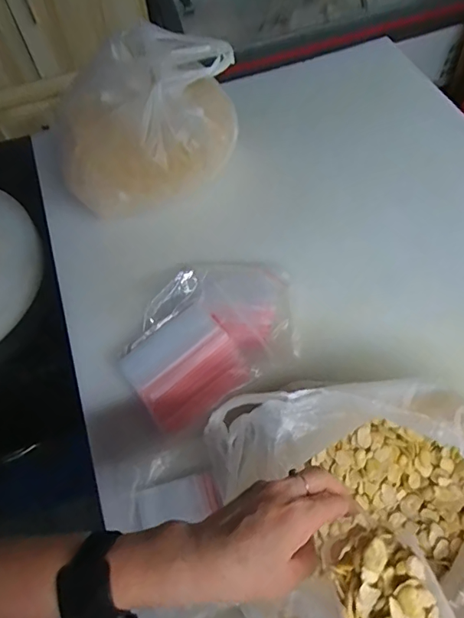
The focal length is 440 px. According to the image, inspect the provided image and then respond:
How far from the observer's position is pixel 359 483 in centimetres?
47.5

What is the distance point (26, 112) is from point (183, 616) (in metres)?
1.504

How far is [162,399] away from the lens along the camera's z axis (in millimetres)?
567

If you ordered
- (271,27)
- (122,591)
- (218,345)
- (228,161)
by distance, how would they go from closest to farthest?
(122,591)
(218,345)
(228,161)
(271,27)

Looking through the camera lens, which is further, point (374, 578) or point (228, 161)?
point (228, 161)

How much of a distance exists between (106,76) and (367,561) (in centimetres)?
71.7

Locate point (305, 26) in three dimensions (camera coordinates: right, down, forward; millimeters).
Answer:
(267, -1022, 1590)

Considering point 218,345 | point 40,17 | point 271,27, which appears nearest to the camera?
point 218,345

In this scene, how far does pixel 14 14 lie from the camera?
1129 millimetres

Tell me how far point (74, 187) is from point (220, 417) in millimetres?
464

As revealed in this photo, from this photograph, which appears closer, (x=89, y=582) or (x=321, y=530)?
(x=89, y=582)

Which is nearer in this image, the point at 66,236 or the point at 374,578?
the point at 374,578

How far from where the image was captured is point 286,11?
1632 millimetres

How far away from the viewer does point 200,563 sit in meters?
0.304

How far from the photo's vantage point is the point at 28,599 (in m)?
0.301

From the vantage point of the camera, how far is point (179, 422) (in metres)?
0.557

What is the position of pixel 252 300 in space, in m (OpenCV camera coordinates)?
(0.029, -0.011, 0.628)

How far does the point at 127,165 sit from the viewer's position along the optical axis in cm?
64.5

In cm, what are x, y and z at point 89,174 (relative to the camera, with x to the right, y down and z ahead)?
(-22.0, -20.9, 68.2)

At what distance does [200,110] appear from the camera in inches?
23.45

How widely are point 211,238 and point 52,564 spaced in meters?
0.558

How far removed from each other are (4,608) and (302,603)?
26.3cm

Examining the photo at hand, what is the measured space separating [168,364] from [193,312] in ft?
0.274
